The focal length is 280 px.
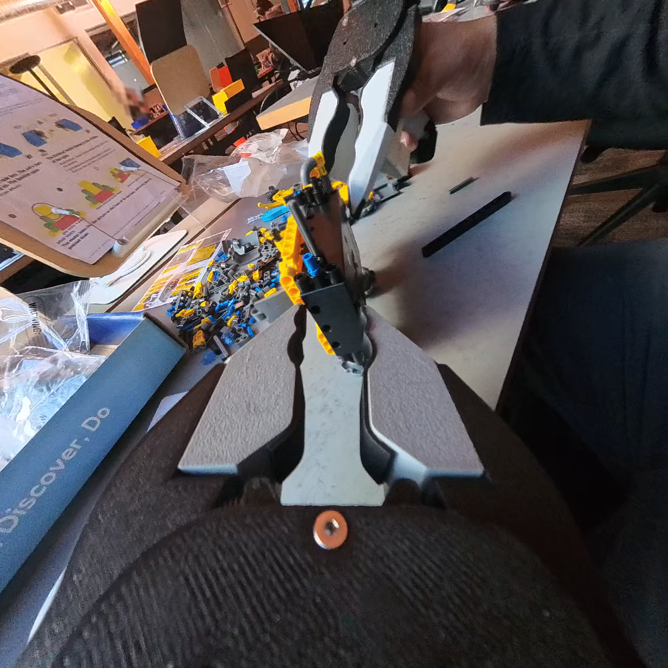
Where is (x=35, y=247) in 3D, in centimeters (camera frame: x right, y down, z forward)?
(-40.4, -11.7, 37.9)

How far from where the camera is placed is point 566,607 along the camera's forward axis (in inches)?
1.67

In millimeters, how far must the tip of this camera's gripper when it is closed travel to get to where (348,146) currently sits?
191

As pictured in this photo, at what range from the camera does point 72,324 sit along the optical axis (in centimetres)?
32.9

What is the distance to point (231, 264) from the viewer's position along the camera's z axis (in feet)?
1.347

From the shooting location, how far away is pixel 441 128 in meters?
0.448

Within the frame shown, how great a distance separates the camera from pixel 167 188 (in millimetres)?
557

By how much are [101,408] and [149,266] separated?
410 mm

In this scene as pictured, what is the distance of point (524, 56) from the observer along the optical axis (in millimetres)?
223

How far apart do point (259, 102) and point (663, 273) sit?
236.4cm

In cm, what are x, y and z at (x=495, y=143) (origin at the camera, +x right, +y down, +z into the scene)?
(20.3, -24.0, 35.2)

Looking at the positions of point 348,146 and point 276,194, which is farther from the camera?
point 276,194

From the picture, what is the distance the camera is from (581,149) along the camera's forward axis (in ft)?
0.933

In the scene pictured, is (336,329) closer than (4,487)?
Yes

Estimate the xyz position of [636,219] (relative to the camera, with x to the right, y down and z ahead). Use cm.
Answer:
(108.1, -40.8, 100.1)

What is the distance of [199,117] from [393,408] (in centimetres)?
234.1

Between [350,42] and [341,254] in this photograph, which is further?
[350,42]

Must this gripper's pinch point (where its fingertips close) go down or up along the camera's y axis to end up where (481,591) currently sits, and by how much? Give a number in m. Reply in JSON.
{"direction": "down", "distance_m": 0.054}

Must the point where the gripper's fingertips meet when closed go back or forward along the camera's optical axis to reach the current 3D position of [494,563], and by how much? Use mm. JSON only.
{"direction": "back", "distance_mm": 106}

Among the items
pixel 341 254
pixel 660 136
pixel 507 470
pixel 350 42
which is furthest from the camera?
pixel 660 136

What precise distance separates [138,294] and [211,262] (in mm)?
165

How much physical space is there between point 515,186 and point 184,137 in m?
2.178

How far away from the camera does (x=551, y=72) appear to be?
0.223m

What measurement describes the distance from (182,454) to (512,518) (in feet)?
0.236

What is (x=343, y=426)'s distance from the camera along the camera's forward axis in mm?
188

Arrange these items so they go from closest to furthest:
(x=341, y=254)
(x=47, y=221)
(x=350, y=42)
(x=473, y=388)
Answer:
1. (x=341, y=254)
2. (x=473, y=388)
3. (x=350, y=42)
4. (x=47, y=221)

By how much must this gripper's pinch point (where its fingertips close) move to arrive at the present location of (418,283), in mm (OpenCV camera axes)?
(75, -30, 95)
